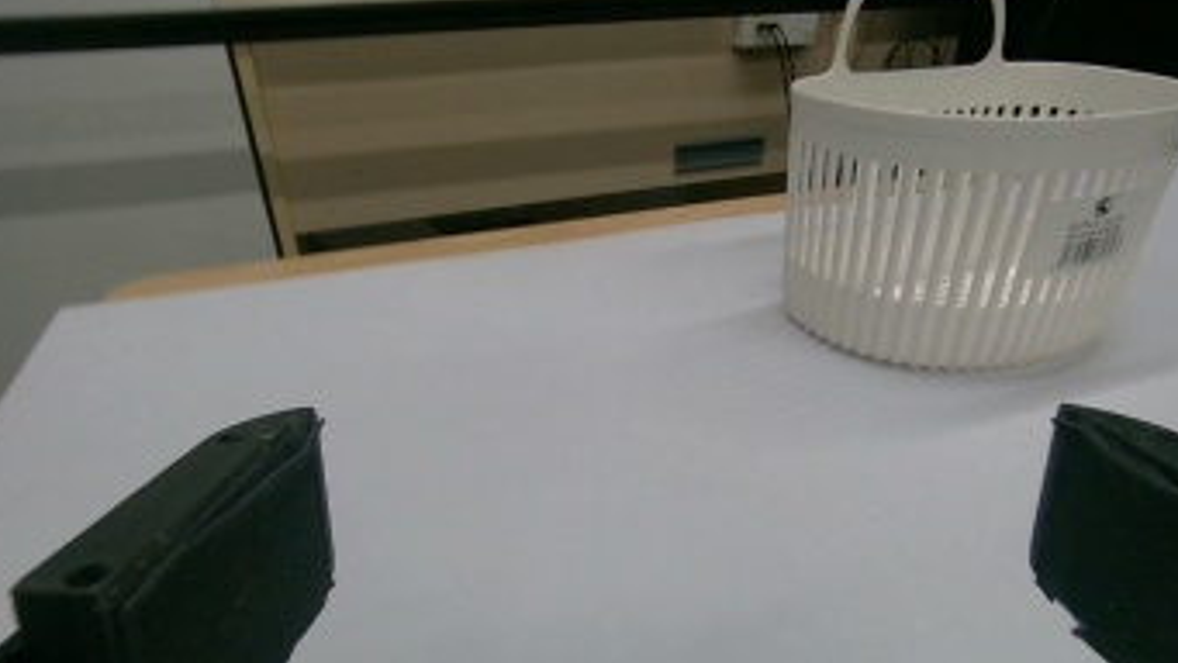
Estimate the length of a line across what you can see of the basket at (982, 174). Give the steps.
True size ≈ 14.5 cm
Edges: (796, 110), (1136, 254)
Size in pixels = √((1136 − 796)² + (254 − 110)²) = 369 px
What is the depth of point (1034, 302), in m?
0.29
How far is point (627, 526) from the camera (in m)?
0.23
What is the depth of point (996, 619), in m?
0.19
